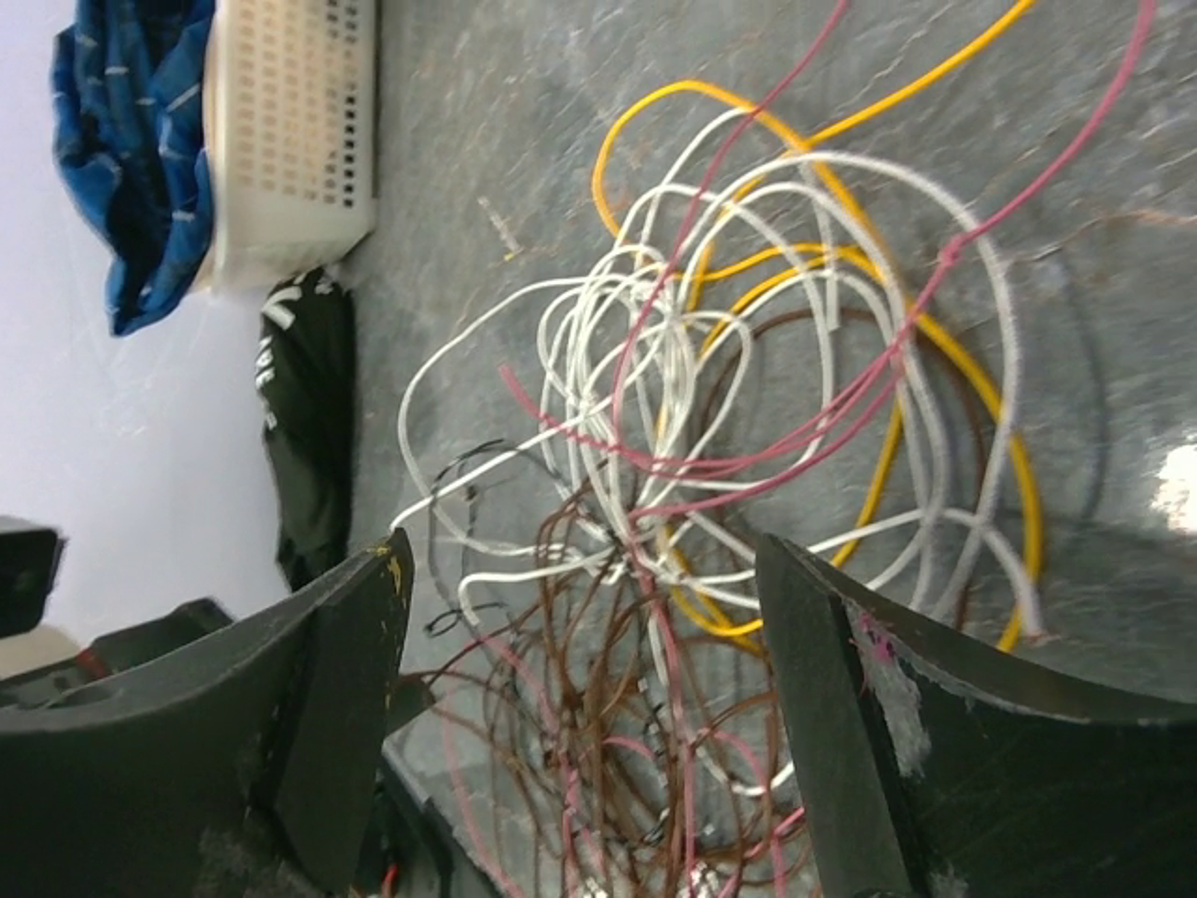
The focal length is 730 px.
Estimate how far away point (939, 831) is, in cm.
7.3
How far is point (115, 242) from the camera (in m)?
0.463
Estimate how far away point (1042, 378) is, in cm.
13.1
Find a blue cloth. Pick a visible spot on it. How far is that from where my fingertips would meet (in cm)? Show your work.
Where the fingertips would meet: at (585, 553), depth ≈ 14.9 cm
Blue cloth: at (126, 75), depth ≈ 44.7 cm
Forward = object depth - fingertip depth = 44.7 - 14.9 = 29.8 cm
Right of the fingertips ≈ -28.8 cm
Down from the fingertips ≈ -25.3 cm
Straight-line distance = √(forward² + right² + down²) = √(29.8² + (-28.8)² + (-25.3)²) = 48.6 cm
